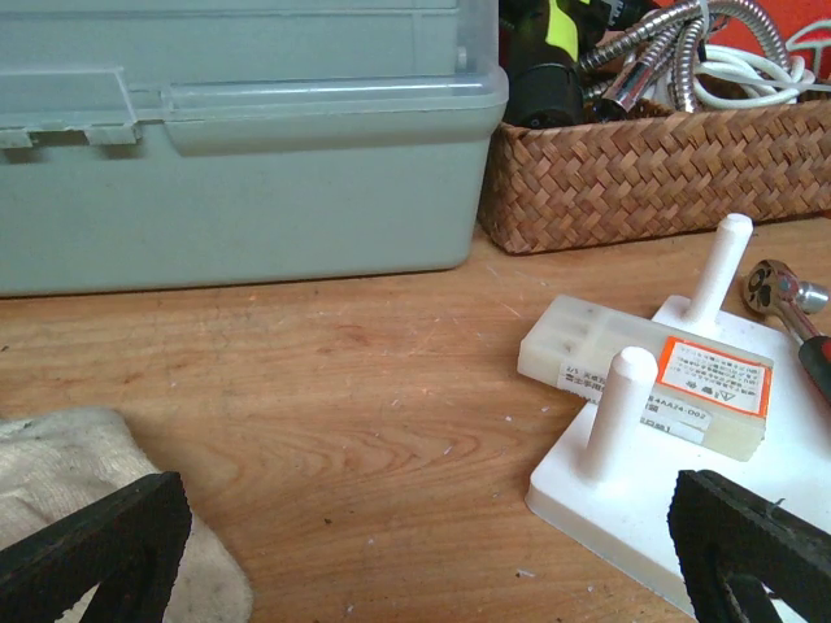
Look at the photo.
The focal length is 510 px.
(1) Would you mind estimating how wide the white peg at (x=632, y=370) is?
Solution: Looks like 14 mm.
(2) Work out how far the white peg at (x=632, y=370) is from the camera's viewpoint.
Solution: About 152 mm.
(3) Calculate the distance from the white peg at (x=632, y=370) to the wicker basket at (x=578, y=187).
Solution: Straight line: 192 mm.
